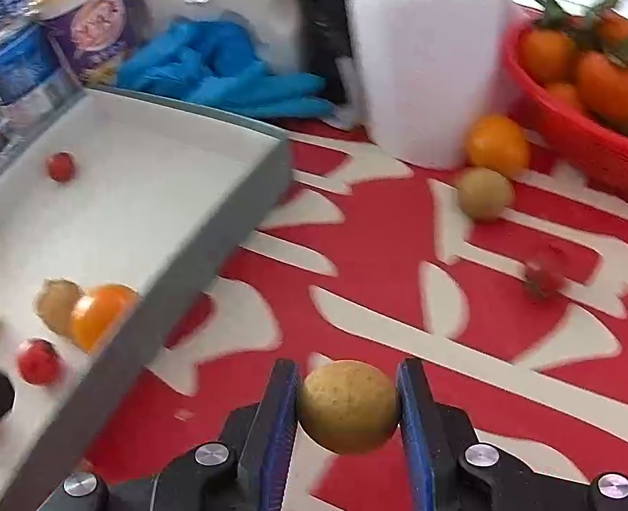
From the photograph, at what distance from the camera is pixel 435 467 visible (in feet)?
0.243

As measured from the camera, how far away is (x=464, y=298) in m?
0.184

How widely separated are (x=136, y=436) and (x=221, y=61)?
23.6 cm

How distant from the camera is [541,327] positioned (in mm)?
169

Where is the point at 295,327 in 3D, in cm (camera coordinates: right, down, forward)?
(-0.8, 3.1, 19.0)

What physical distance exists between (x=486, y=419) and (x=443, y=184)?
0.415 feet

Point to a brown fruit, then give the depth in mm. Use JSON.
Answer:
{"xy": [484, 192], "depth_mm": 194}

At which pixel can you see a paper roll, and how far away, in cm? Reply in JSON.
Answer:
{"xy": [426, 55], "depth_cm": 18.8}

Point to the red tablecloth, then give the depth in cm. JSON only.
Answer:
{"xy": [592, 413], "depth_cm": 14.1}

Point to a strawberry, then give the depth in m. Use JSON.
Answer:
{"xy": [544, 276], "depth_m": 0.165}

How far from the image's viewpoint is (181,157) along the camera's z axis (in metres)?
0.271

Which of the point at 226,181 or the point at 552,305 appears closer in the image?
the point at 552,305

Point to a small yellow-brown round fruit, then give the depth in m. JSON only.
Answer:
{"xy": [349, 405], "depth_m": 0.102}

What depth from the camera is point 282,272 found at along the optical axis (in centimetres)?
20.9

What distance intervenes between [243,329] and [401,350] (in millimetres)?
70

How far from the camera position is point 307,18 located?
242 mm

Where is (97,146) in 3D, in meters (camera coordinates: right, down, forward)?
(-0.167, -0.083, 0.301)

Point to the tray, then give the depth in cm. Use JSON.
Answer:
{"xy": [174, 184], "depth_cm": 25.8}

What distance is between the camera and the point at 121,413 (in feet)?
0.579

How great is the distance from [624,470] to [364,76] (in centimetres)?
22.5

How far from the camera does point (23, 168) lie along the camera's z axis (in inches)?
10.92

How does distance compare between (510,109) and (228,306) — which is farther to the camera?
(510,109)

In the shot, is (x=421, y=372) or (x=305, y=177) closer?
(x=421, y=372)
